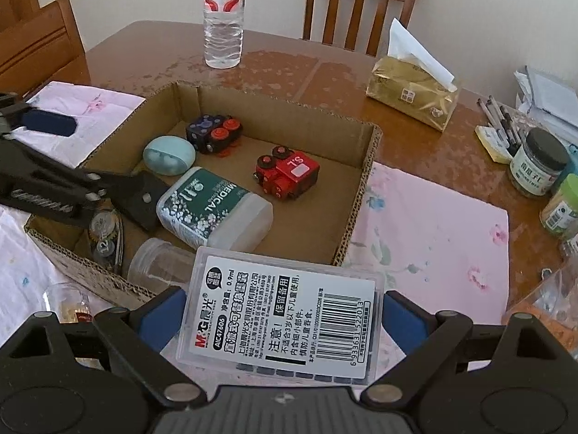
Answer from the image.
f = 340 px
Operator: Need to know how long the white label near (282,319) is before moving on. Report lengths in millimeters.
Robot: 70 mm
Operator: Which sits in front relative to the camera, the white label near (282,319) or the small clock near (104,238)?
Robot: the white label
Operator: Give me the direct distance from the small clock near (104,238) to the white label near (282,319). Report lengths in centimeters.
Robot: 23.1 cm
